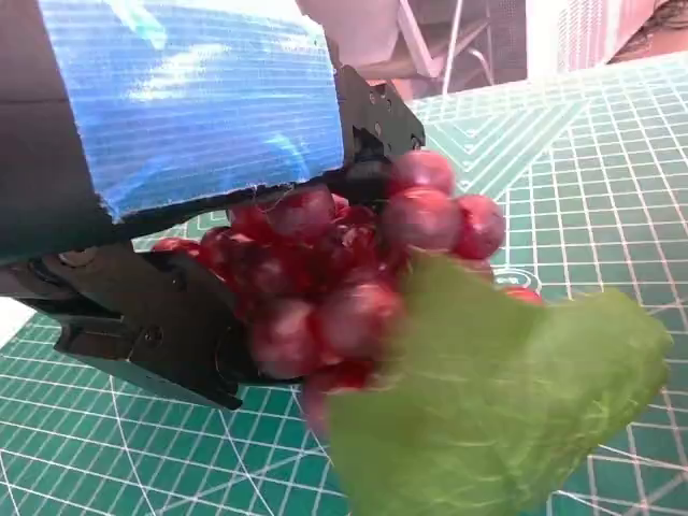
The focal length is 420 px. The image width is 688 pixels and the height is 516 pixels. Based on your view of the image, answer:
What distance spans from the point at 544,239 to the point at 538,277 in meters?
0.02

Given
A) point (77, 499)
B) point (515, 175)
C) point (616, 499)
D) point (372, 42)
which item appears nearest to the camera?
point (616, 499)

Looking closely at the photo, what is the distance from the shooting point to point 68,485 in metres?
0.14

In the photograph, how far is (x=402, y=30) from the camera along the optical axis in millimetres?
1231

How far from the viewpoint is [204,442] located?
13.9 centimetres

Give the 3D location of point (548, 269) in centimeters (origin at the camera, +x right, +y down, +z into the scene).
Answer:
(7.6, 0.3, 15.5)

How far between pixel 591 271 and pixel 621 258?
0.01 m

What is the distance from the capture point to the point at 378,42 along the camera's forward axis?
4.049 ft

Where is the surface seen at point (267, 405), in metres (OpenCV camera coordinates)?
(-0.026, 0.049, 0.143)

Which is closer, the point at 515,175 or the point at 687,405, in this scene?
the point at 687,405

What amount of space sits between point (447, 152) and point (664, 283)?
131mm

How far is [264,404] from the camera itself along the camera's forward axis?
0.471ft

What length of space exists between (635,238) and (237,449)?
15.8cm

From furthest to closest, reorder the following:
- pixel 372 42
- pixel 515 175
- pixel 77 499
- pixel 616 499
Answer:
pixel 372 42
pixel 515 175
pixel 77 499
pixel 616 499

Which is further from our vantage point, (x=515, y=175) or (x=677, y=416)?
(x=515, y=175)

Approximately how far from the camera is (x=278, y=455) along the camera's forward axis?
0.420ft

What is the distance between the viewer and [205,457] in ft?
0.44

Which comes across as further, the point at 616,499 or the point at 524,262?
the point at 524,262

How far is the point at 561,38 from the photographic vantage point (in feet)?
4.97

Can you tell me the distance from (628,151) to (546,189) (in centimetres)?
4.2

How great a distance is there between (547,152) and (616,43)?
2245 millimetres

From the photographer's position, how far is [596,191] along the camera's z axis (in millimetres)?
177

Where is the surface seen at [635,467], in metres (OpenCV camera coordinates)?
(0.071, 0.050, 0.101)
